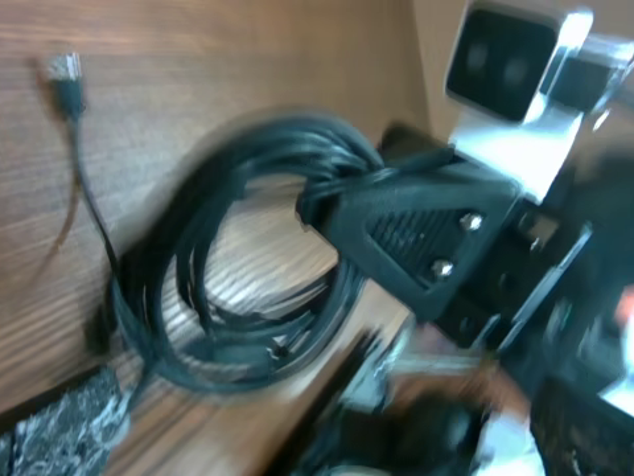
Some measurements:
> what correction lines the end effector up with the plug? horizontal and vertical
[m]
left 0.151 / up 0.055
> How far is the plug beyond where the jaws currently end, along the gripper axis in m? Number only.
0.185
